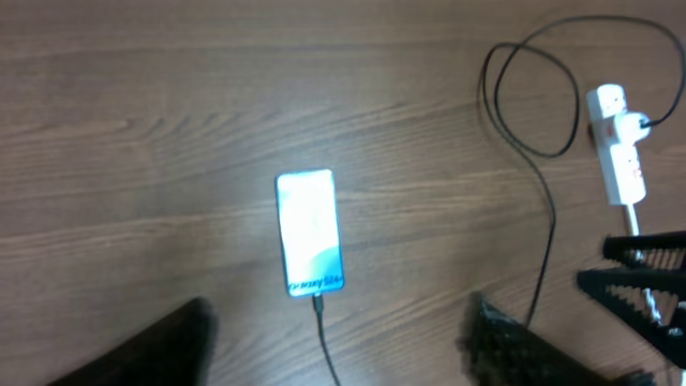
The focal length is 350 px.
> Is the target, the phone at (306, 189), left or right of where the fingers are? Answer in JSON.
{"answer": "left"}
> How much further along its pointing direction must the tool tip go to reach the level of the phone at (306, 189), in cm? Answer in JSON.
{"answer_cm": 34.2}
